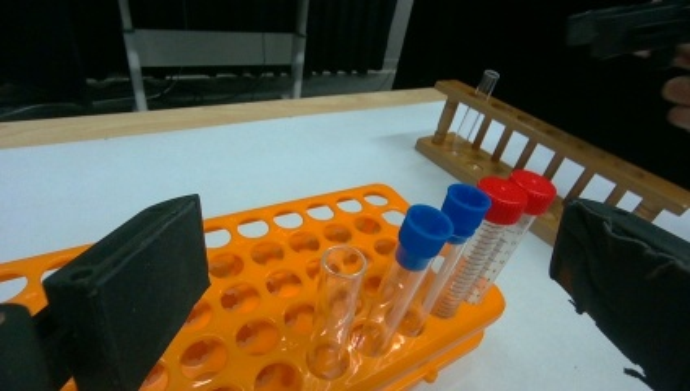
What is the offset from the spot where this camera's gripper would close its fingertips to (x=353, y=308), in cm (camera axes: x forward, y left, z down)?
(1.3, 0.6, 3.3)

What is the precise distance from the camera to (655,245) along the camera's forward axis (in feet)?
0.200

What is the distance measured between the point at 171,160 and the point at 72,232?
0.358 feet

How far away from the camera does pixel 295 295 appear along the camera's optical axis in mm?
174

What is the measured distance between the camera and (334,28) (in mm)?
2292

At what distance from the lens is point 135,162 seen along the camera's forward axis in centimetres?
31.8

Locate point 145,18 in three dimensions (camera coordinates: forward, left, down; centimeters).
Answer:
(160.1, 91.2, -81.2)

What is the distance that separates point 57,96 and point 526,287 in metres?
1.783

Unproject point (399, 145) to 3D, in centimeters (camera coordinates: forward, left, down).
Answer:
(43.4, -6.7, -6.2)

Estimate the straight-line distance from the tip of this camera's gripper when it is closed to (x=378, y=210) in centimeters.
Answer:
12.7

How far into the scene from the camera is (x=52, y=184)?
0.276 m

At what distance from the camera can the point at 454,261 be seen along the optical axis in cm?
14.2

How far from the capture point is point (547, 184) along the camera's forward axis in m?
0.156

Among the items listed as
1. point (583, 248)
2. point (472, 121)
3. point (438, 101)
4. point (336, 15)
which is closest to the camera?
point (583, 248)

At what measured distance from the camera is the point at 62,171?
0.954ft

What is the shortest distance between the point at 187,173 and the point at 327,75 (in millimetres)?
2340

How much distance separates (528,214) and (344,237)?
0.107 meters

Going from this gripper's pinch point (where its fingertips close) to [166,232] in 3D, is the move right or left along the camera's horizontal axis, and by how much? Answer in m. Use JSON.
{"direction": "left", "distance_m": 0.046}

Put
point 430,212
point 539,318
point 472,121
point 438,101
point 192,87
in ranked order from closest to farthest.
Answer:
point 430,212 → point 539,318 → point 472,121 → point 438,101 → point 192,87

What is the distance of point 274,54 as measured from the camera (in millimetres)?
1768

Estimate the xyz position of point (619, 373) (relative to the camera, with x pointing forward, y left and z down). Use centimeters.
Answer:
(22.6, -17.6, 11.4)

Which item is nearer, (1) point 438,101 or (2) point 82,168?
(2) point 82,168

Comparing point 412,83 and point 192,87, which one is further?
point 192,87

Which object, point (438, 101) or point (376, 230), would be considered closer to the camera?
point (376, 230)

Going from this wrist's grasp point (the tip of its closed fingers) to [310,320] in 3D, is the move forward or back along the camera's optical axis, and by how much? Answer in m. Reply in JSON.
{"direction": "forward", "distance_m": 0.058}

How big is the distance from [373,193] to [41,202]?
245 mm
